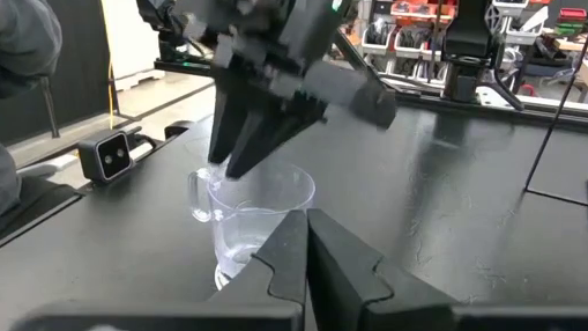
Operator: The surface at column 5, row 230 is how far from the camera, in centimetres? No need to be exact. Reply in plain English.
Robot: Its depth is about 61 centimetres.
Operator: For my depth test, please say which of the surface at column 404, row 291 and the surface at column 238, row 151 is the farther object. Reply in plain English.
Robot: the surface at column 238, row 151
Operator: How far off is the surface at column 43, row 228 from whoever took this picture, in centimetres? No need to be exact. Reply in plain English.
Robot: I'd say 32 centimetres.
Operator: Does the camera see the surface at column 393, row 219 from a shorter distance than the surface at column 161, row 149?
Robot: Yes
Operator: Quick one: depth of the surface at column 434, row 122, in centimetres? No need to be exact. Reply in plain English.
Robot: The depth is 60 centimetres.
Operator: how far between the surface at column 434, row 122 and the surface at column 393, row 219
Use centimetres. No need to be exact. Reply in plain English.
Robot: That's roughly 29 centimetres.
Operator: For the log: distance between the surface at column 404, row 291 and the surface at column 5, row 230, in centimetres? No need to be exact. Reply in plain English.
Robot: Roughly 76 centimetres.
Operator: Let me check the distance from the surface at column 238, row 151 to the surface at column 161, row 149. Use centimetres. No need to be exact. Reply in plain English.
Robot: 23 centimetres or so.
